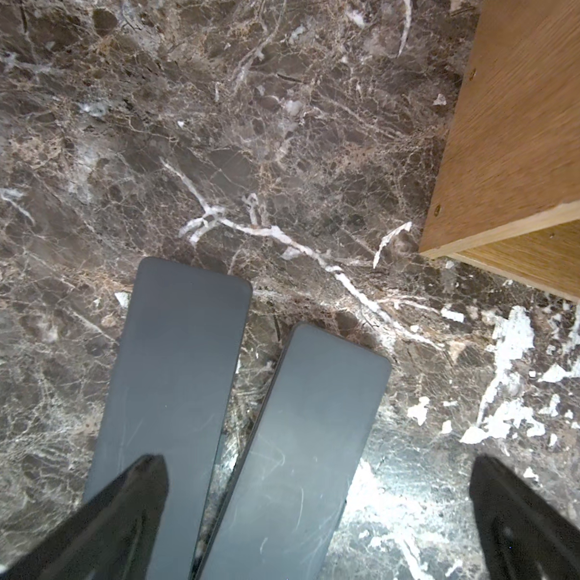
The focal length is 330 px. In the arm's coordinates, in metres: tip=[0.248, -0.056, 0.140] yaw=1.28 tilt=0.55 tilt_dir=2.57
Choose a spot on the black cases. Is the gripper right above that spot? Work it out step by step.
Black cases: pixel (170, 376)
Spot straight below the gripper: (289, 388)
Offset right in the picture ≈ -0.069 m
Offset up in the picture ≈ 0.008 m
Picture right, in the arm's axes = (cos(yaw), sin(yaw)) = (cos(1.28), sin(1.28)) = (0.287, 0.958)
Picture up, in the arm's axes = (-sin(yaw), cos(yaw)) = (-0.958, 0.287)
Move = offset right · picture right + offset up · picture up = -0.069 · (0.287, 0.958) + 0.008 · (-0.958, 0.287) = (-0.027, -0.064) m
Target = tip + move = (0.248, -0.056) + (-0.027, -0.064) = (0.221, -0.120) m
Length of the move = √((-0.027)² + (-0.064)²) = 0.069 m
Lined up (within 0.02 m)? 0.069 ≥ 0.02, so no
